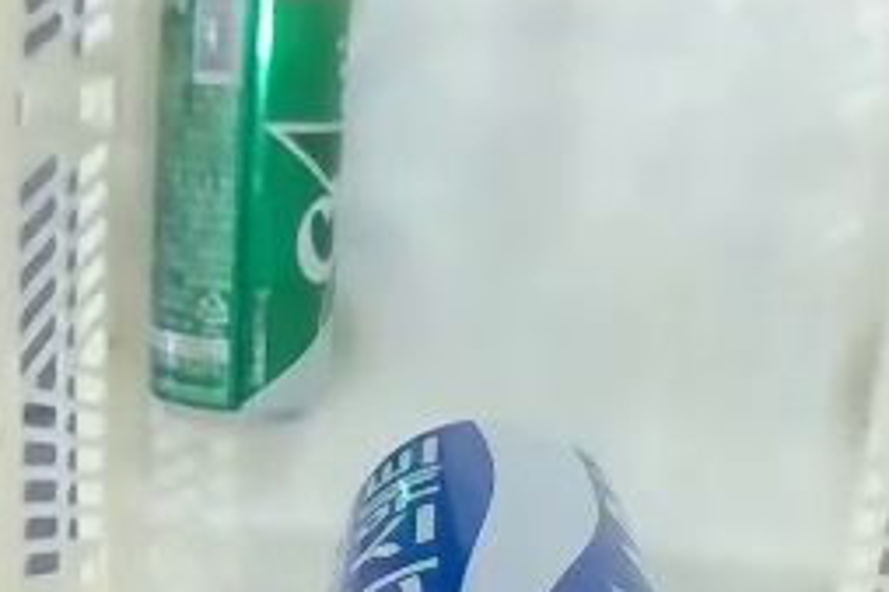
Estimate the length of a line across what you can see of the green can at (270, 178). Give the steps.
Actual size ≈ 4.7 cm
Endpoints: (159, 172), (334, 182)
Size in pixels = √((334 - 159)² + (182 - 172)²) = 175 px
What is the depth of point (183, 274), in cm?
33.4
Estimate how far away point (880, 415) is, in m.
0.35
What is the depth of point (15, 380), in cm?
32.4
